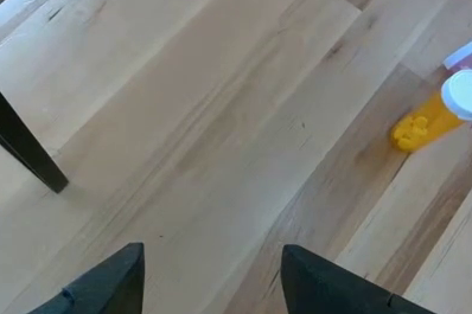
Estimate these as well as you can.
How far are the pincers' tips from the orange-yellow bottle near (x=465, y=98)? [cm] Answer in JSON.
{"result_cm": 18.2}
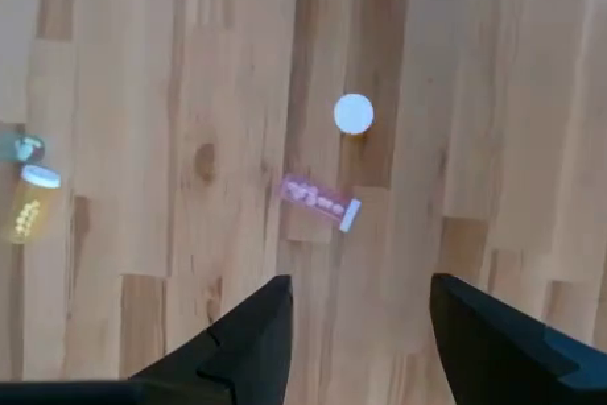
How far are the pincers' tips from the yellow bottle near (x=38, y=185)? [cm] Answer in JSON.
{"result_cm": 35.9}
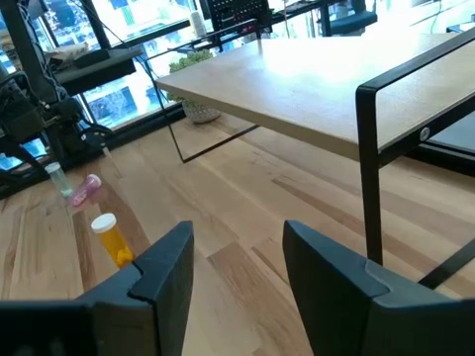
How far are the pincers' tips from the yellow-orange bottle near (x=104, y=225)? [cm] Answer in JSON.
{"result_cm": 26.8}
